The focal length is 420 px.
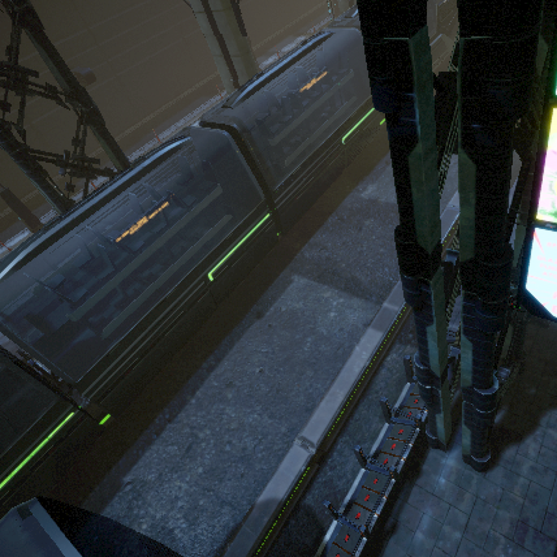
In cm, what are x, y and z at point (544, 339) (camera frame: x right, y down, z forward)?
(702, 159, 1025)

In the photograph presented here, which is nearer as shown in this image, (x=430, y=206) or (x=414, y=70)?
(x=414, y=70)

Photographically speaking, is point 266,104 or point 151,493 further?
point 266,104

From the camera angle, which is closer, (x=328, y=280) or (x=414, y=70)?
(x=414, y=70)

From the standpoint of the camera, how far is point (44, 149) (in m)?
26.0

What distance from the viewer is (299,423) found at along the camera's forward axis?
12.3 m

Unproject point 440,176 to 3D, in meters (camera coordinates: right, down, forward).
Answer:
(2.06, -1.30, 4.98)

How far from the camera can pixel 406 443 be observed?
8.72 metres

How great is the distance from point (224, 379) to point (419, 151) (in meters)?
11.6

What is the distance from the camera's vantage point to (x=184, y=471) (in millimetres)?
12522

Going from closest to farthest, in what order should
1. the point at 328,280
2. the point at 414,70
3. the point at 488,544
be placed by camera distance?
the point at 414,70
the point at 488,544
the point at 328,280

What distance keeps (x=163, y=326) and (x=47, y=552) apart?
6397 millimetres

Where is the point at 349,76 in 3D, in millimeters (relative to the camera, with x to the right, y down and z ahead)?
(3004, -8473, 16649)

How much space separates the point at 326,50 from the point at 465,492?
17799mm

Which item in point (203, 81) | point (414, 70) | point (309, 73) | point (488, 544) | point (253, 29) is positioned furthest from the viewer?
point (253, 29)

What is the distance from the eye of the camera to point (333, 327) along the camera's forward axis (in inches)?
555

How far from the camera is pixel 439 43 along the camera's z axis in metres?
21.3

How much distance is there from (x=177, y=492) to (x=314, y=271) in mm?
8342

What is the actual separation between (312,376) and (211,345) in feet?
13.5

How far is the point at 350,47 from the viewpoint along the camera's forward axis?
681 inches

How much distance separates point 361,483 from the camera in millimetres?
9466

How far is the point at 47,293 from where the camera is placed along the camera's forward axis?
61.0 feet

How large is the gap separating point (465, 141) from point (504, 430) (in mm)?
8267
